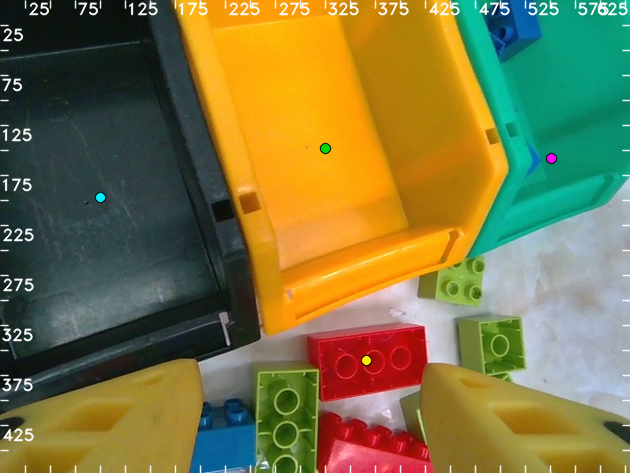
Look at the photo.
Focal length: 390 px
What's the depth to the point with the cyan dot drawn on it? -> The depth of the point with the cyan dot drawn on it is 195 mm.
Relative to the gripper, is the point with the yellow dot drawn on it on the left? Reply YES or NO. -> NO.
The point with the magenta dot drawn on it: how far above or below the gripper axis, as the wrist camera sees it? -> In the wrist view, the vertical jog that puts the tool tip in line with the point with the magenta dot drawn on it is 4 mm up.
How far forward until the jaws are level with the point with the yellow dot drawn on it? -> The approach-axis offset between the TCP and the point with the yellow dot drawn on it is 91 mm.
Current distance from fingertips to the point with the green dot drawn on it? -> Measured from the fingertips, the point with the green dot drawn on it is 164 mm away.
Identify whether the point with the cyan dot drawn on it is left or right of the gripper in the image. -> To reach the point with the cyan dot drawn on it, the hand has to go left.
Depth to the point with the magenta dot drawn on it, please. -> The camera depth at the point with the magenta dot drawn on it is 271 mm.
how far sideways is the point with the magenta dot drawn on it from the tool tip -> The horizontal offset in the image from the tool tip to the point with the magenta dot drawn on it is 170 mm right.
